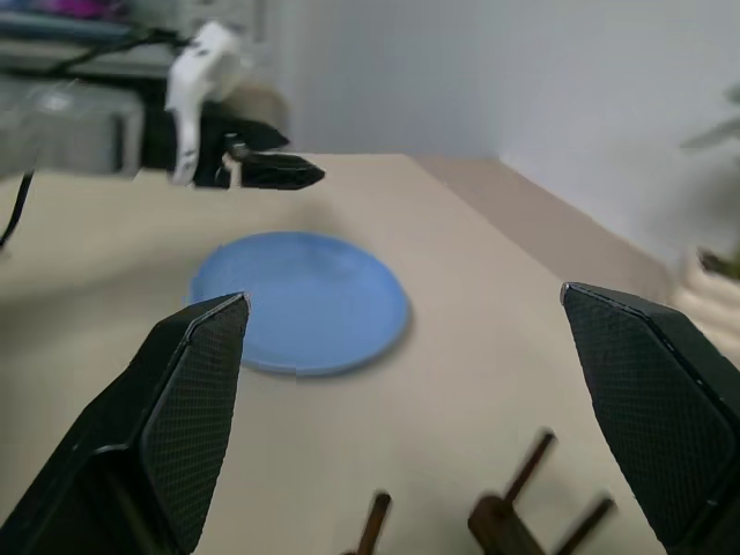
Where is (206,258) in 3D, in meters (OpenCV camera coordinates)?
(-0.154, -0.018, 0.445)

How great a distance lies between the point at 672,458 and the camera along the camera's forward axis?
0.067 metres

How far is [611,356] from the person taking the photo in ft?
0.271

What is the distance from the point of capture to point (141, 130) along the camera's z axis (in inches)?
12.48

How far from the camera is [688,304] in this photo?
1.570 feet

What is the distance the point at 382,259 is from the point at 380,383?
0.595ft

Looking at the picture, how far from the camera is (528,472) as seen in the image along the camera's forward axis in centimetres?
23.8

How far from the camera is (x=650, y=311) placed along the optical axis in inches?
2.98

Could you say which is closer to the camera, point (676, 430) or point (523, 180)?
point (676, 430)

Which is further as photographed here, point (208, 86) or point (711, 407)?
point (208, 86)

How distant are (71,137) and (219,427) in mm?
295

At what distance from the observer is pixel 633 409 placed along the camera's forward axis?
0.076m

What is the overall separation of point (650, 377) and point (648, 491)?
19 millimetres

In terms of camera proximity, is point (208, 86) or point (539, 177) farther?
point (539, 177)

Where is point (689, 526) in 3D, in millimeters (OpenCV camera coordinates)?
(46, 35, 64)

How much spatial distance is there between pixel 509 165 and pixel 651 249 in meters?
0.296

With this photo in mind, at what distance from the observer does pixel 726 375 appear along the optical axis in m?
0.063
